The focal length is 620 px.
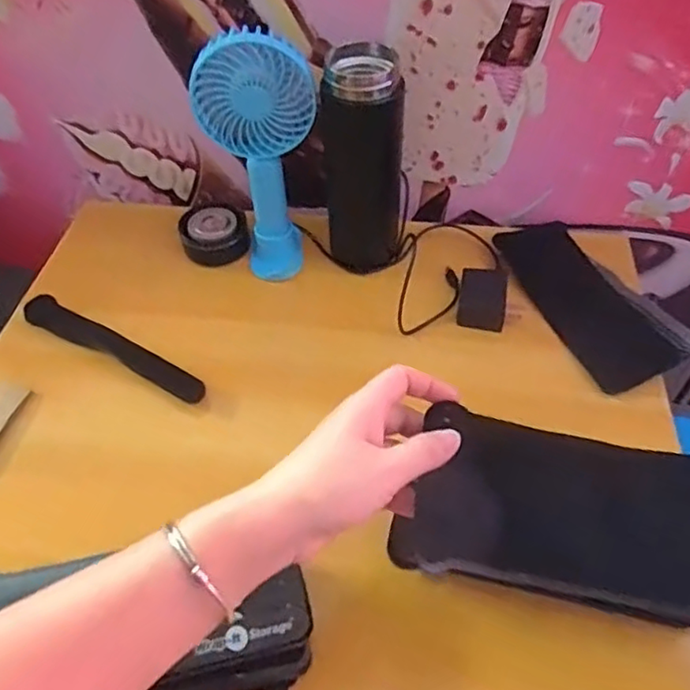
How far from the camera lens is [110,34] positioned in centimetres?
62.9

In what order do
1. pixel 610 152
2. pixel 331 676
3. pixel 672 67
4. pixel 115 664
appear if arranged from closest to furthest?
pixel 115 664 < pixel 331 676 < pixel 672 67 < pixel 610 152

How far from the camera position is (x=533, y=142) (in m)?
0.638

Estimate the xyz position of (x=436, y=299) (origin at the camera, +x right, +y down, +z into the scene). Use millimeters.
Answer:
(89, -44, 600)

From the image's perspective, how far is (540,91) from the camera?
23.63 inches

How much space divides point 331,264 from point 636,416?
322mm

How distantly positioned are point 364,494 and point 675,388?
0.856 m

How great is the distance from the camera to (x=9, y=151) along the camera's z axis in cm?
75.5

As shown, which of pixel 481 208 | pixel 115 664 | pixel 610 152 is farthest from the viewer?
pixel 481 208

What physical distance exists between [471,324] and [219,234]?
273mm

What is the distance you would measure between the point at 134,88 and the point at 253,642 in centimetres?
56.7

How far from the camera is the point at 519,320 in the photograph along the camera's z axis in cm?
58.0

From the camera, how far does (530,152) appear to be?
64.6cm

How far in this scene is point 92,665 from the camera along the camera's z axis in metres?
0.253

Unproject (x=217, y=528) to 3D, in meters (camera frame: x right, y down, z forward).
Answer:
(-0.056, 0.080, 0.272)

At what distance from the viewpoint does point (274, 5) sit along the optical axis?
581mm

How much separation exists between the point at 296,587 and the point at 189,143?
0.518 m

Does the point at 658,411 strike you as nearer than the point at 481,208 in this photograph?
Yes

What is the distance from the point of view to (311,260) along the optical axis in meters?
0.650

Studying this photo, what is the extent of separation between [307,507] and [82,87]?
59.2 centimetres

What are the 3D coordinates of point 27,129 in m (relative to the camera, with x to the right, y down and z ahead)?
(-0.376, -0.255, 0.736)

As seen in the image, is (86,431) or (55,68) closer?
(86,431)

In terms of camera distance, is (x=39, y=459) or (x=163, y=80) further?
(x=163, y=80)
